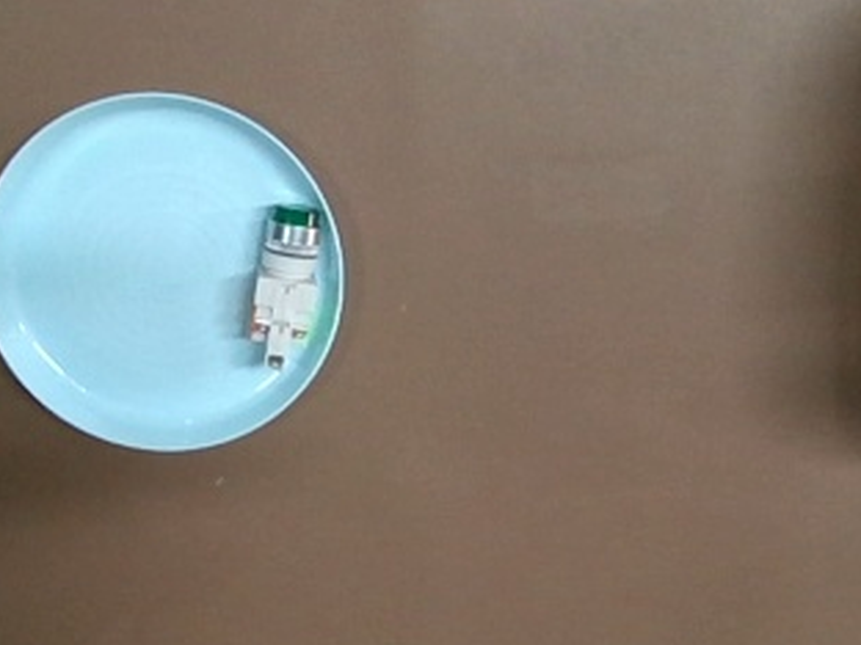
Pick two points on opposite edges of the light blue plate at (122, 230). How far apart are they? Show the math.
Physical size ≈ 18.2 cm
Opposite edges: (161, 95), (161, 450)
Size in pixels = 450 - 95 = 355 px
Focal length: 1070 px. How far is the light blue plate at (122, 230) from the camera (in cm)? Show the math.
Depth = focal length * physical size / size in pixels = 1070 * 18.2 / 355 = 54.9 cm
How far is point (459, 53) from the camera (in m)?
0.526
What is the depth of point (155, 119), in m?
0.528
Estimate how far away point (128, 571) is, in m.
0.604
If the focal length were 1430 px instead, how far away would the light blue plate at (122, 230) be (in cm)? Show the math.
Depth = focal length * physical size / size in pixels = 1430 * 18.2 / 355 = 73.3 cm
